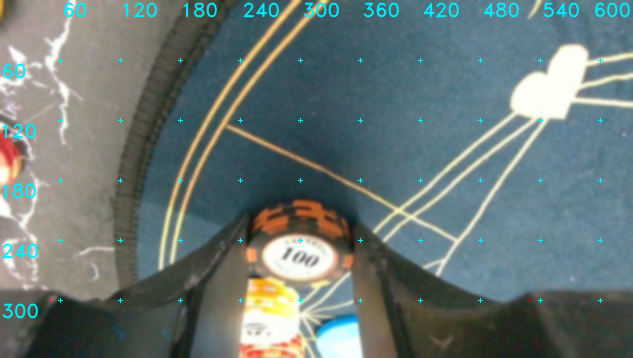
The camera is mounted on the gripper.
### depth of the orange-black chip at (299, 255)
It's about 13.2 cm away.

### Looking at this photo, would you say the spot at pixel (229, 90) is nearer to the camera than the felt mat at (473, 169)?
Yes

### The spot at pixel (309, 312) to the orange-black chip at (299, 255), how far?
That's roughly 7.4 cm.

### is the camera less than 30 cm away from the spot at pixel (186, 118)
Yes

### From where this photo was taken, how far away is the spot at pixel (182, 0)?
The spot at pixel (182, 0) sits about 9.2 cm away.

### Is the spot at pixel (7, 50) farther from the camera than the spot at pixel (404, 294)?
Yes

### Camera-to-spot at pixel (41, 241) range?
Roughly 15.8 cm from the viewpoint.

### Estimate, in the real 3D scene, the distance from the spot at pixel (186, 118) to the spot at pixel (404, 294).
The distance is about 8.0 cm.

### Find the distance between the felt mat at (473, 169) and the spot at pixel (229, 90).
My estimate is 8.7 cm.

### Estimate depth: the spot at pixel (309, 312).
The depth is 19.3 cm.

